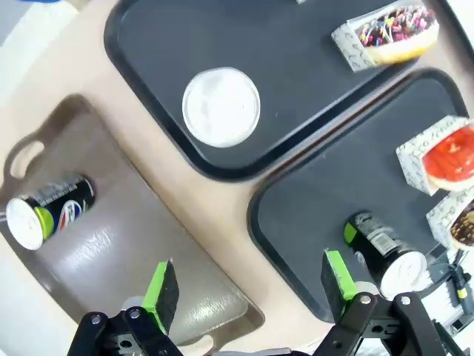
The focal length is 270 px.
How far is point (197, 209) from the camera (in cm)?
31.4
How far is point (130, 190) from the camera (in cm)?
30.8
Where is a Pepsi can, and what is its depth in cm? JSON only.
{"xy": [48, 210], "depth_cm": 21.2}
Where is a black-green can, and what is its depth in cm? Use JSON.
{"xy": [385, 253], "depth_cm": 21.9}
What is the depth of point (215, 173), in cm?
29.7
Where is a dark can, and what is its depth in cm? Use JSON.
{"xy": [221, 106], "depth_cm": 28.1}
